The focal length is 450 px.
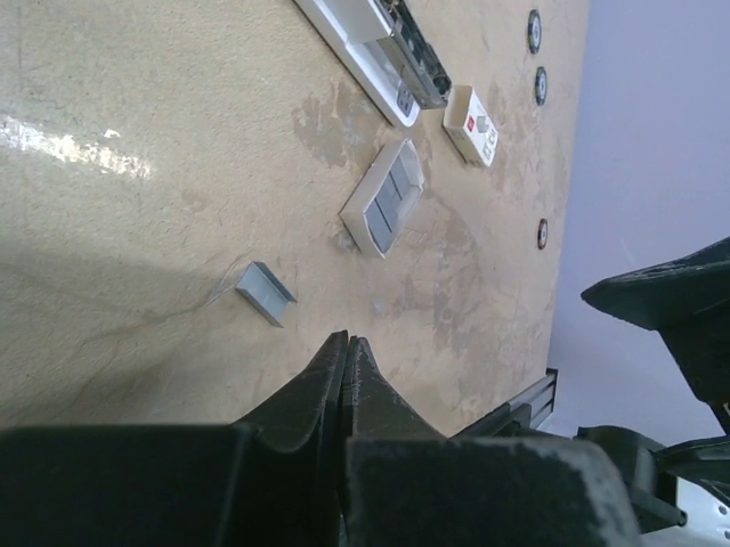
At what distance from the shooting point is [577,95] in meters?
0.671

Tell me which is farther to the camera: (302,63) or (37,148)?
(302,63)

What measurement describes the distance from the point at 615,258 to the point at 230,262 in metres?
0.668

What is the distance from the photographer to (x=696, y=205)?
0.628 meters

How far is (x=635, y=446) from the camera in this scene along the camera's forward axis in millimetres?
392

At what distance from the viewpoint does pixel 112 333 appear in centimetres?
12.5

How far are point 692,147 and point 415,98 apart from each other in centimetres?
61.2

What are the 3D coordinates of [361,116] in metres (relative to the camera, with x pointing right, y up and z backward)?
(-0.005, 0.077, -0.214)

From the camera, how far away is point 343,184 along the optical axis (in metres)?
0.208

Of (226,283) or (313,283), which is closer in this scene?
(226,283)

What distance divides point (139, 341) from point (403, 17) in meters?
0.160

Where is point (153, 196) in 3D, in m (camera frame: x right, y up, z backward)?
(-0.065, 0.024, -0.131)

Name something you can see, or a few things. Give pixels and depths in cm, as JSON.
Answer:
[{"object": "tray", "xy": [384, 197], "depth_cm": 22.1}, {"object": "staples", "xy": [265, 293], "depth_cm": 17.3}, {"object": "little white box", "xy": [470, 125], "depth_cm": 28.7}]

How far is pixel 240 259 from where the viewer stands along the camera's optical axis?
16.1cm

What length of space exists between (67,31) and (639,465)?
46.7 cm

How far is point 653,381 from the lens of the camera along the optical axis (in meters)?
0.647

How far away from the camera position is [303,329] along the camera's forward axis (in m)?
0.195

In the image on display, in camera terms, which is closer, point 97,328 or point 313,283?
point 97,328
